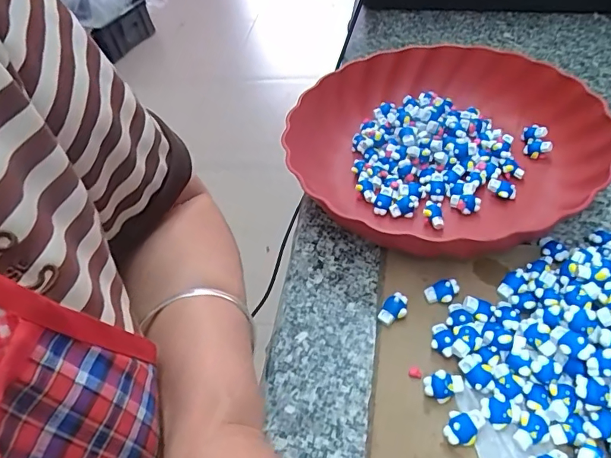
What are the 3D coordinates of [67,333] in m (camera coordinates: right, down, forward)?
(-0.081, 0.036, 0.166)

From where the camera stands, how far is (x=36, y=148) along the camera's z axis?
0.175 metres

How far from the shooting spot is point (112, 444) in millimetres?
173

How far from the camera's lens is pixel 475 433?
0.768ft

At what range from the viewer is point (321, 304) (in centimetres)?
31.6

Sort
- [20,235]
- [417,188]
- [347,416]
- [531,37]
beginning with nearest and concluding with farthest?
[20,235] < [347,416] < [417,188] < [531,37]

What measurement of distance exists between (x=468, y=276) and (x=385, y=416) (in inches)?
4.35

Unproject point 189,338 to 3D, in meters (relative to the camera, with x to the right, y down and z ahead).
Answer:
(-0.055, 0.053, 0.229)

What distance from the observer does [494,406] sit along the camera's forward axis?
0.782ft

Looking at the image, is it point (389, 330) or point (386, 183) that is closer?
point (389, 330)

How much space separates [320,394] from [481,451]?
0.303ft

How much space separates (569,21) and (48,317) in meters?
0.682

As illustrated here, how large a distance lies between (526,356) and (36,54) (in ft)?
0.895

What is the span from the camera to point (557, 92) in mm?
394

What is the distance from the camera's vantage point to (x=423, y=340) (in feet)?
0.925

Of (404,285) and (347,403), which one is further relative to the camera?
(404,285)

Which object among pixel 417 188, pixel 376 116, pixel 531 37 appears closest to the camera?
pixel 417 188

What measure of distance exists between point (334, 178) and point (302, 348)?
156 millimetres

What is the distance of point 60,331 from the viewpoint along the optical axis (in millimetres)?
164

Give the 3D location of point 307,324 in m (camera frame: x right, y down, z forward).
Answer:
(0.002, 0.063, 0.308)

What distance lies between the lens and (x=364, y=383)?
0.274 meters

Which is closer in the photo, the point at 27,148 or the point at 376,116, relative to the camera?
the point at 27,148

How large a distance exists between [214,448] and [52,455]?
5.0 cm
